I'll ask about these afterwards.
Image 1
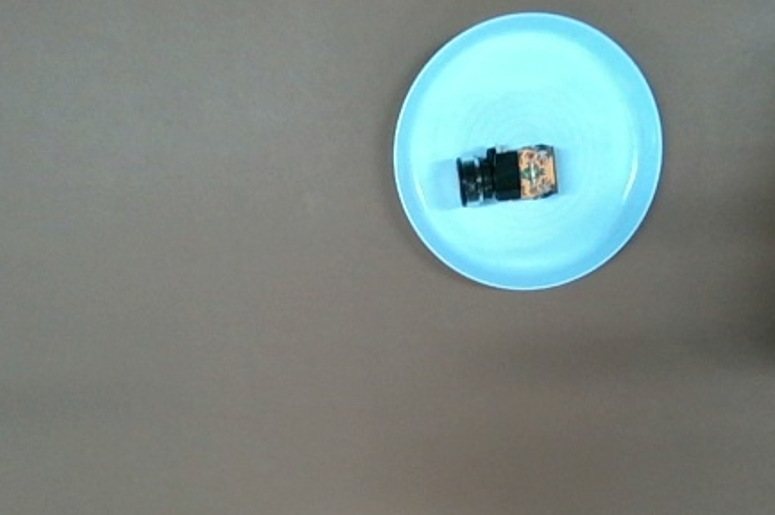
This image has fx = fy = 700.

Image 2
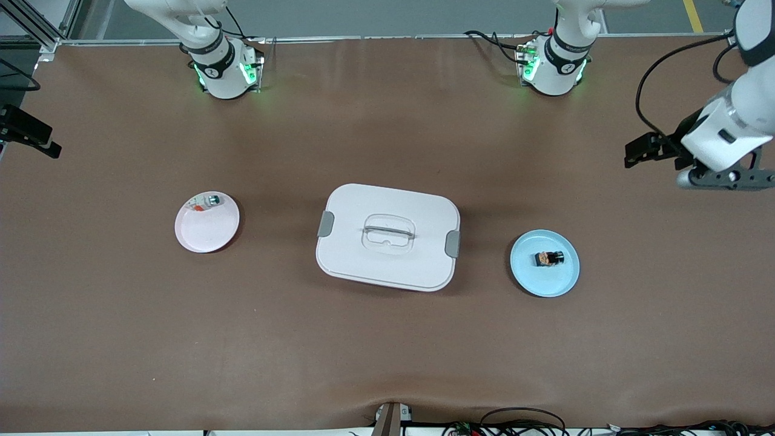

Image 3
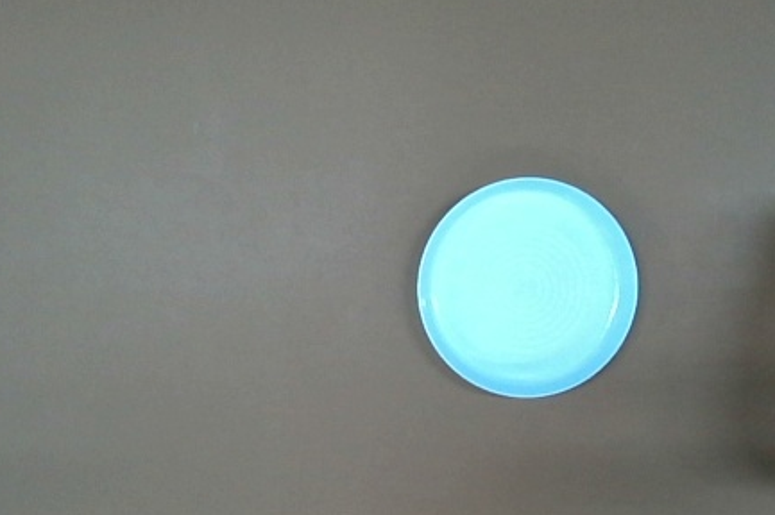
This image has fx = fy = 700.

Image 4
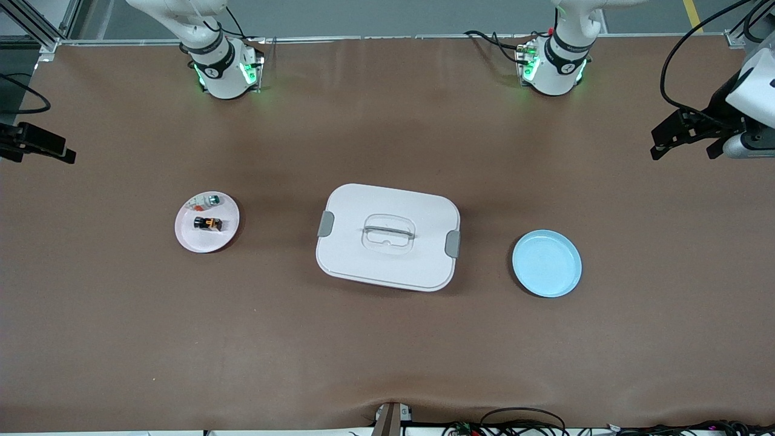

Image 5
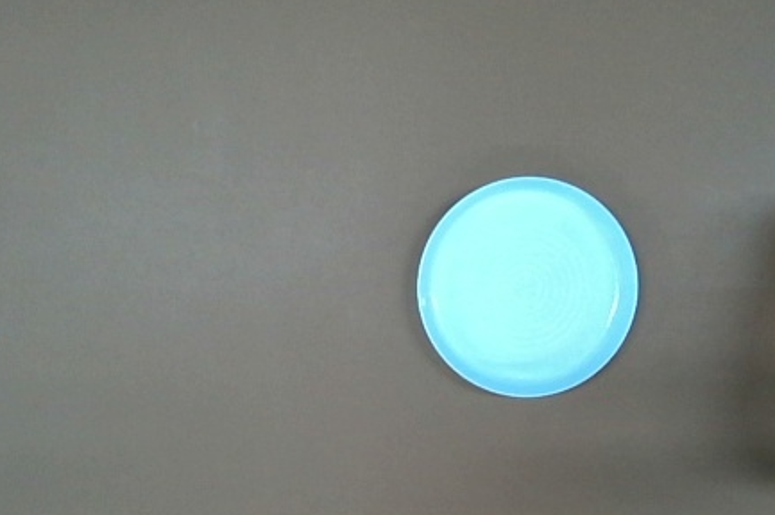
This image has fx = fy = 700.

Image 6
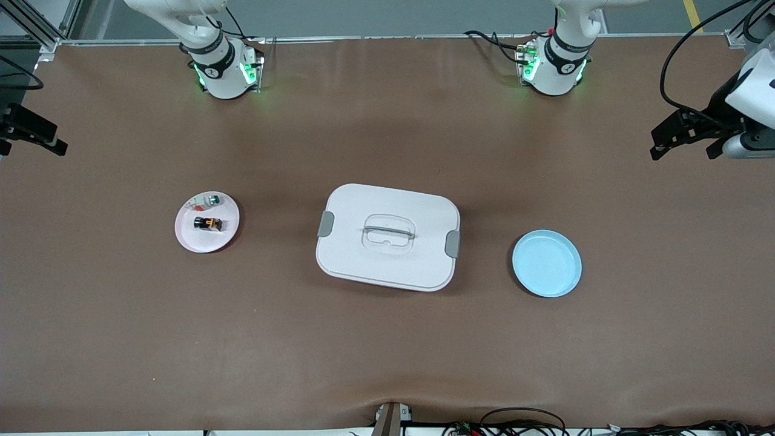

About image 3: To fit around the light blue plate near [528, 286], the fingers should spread 185 mm.
